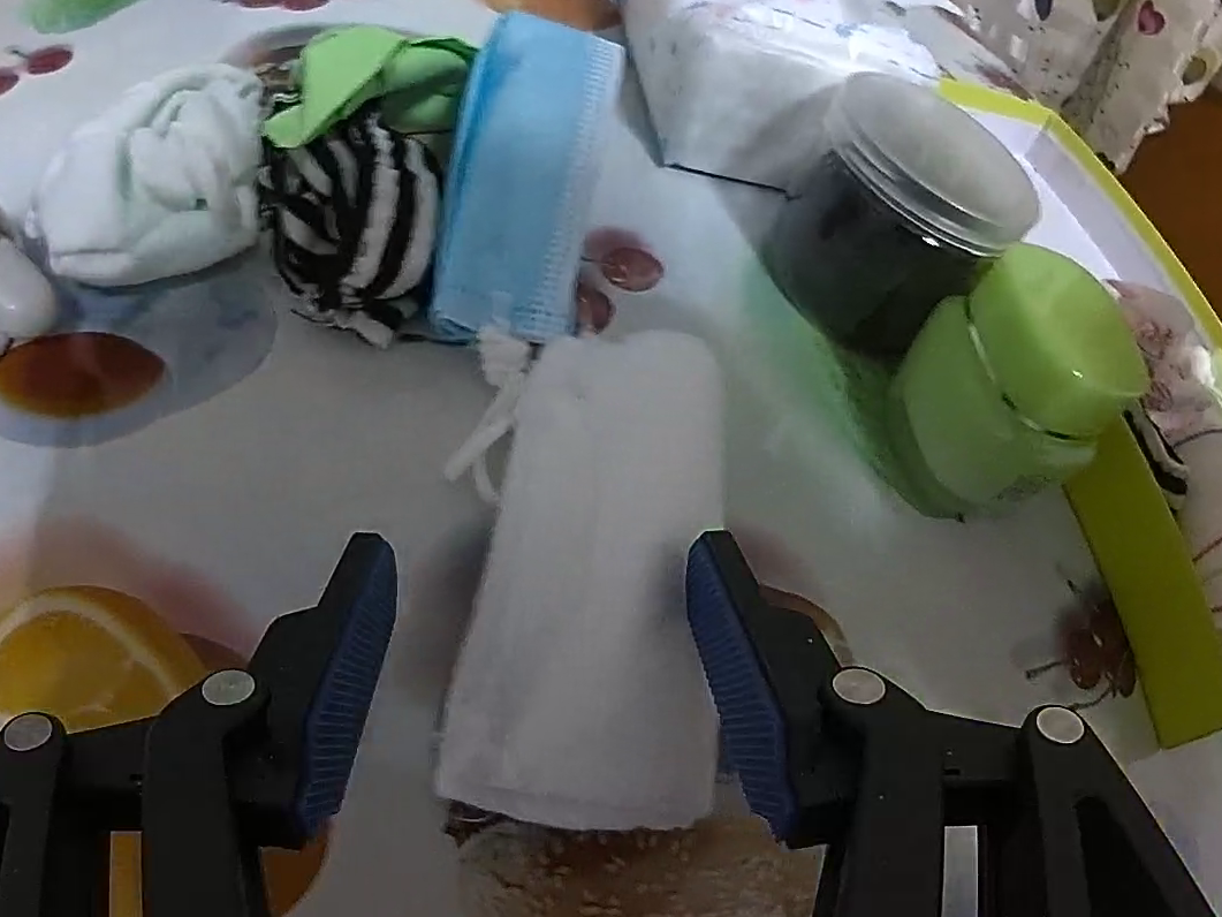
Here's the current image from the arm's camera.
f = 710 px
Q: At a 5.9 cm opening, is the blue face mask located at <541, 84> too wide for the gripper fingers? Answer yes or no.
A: no
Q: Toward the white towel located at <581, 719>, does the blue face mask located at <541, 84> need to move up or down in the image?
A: down
